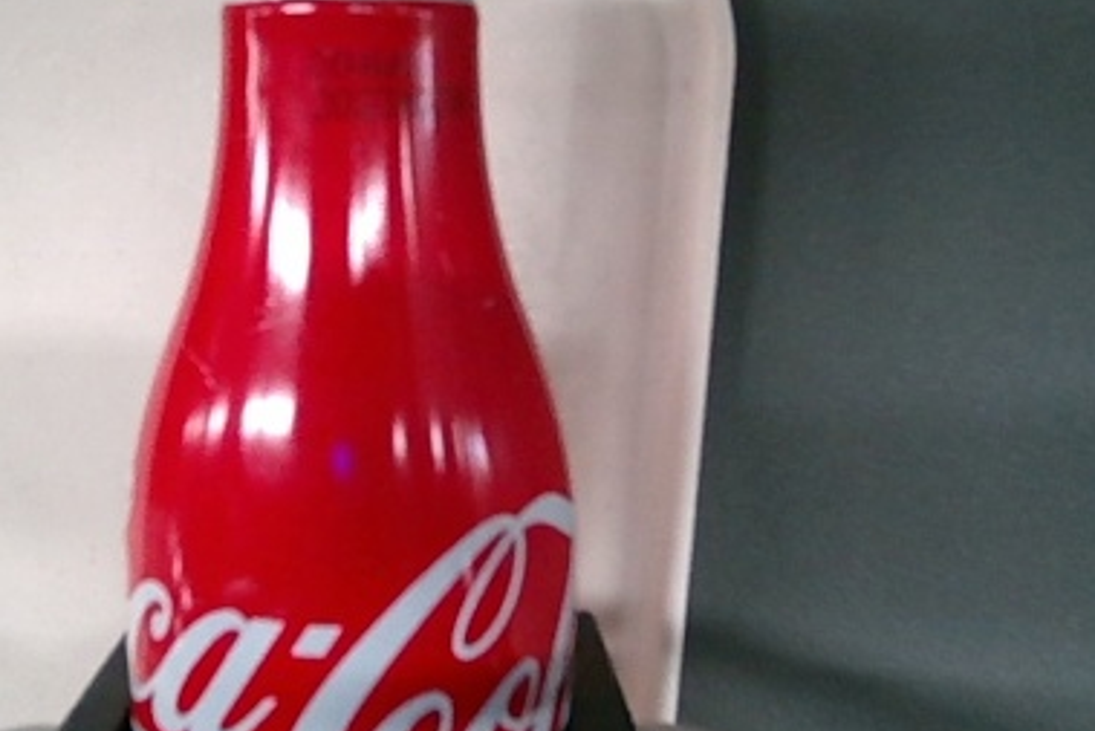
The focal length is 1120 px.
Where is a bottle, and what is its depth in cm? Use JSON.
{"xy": [353, 512], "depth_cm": 10.5}
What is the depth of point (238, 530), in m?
0.106
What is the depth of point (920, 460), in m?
0.174
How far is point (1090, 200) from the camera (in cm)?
17.0
